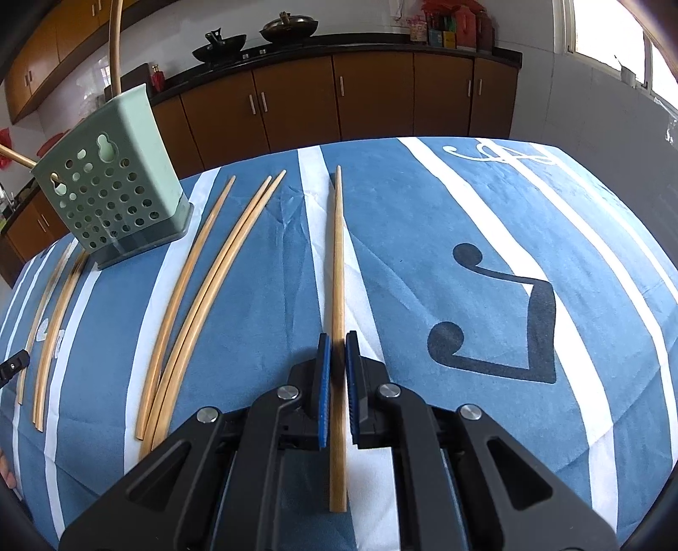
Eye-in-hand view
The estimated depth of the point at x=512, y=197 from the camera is 209 mm.
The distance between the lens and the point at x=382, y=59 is 925 mm.
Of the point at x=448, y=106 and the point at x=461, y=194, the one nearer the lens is the point at x=461, y=194.
